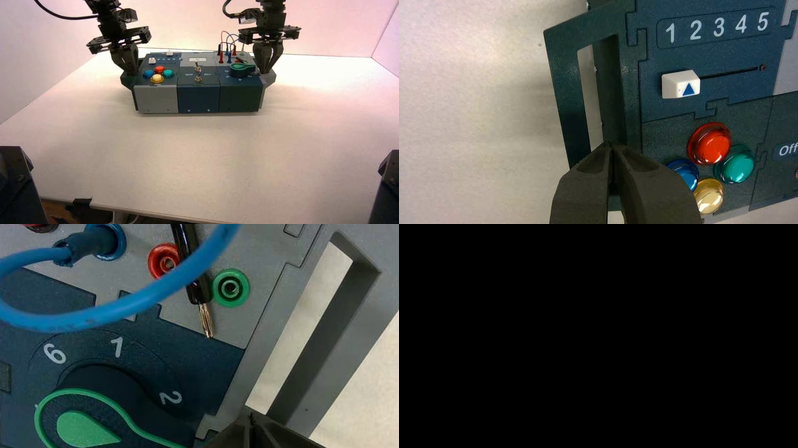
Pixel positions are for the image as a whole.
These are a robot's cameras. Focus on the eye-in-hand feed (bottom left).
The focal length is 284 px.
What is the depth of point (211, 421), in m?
0.14
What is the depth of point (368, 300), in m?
0.12
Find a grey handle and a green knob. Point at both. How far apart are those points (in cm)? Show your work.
Grey handle: pixel (326, 373), depth: about 13.1 cm
Green knob: pixel (86, 428), depth: about 12.3 cm
Difference across the image: about 10.9 cm
Depth difference = 13.1 - 12.3 = 0.8 cm
Total distance = sqrt(difference across the image^2 + depth difference^2) = sqrt(10.9^2 + 0.8^2) = 10.9 cm
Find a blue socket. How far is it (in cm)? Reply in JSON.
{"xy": [121, 240], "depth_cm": 10.0}
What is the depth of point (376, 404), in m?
0.24
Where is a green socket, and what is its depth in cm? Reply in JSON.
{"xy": [230, 286], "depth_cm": 10.9}
